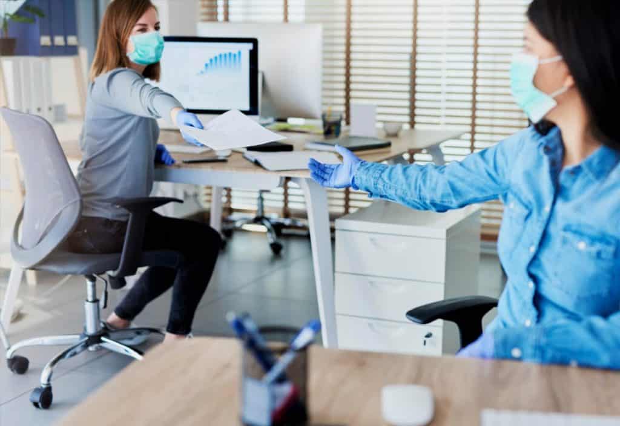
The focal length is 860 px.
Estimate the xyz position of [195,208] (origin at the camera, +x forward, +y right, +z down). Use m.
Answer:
(5.80, -0.78, -0.03)

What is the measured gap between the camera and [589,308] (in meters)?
1.54

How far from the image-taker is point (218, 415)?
110 cm

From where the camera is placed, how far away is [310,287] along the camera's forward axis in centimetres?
443

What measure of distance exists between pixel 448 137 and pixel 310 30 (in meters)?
0.88

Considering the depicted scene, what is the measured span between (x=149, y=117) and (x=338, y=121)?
3.98 feet

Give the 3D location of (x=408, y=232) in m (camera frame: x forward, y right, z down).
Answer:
(3.05, 0.35, 0.07)

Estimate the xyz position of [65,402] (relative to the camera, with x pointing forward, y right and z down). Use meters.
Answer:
(2.93, -0.83, 0.65)

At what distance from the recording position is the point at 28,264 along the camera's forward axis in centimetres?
290

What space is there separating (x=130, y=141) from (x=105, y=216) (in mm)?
273

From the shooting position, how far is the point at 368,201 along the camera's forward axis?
5.60m

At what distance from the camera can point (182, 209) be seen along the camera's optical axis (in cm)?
562

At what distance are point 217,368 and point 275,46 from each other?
2.87 meters

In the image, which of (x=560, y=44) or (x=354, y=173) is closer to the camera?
(x=560, y=44)

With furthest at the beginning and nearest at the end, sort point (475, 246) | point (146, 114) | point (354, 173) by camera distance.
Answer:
1. point (475, 246)
2. point (146, 114)
3. point (354, 173)

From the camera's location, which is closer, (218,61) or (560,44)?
(560,44)

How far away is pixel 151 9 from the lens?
3096 millimetres

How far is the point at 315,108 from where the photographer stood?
3.99 m

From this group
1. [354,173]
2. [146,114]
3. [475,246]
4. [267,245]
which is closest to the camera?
[354,173]

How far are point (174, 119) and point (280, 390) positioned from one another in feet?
5.85

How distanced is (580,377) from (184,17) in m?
4.25

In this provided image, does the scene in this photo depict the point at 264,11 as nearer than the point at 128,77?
No

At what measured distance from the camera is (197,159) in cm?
327
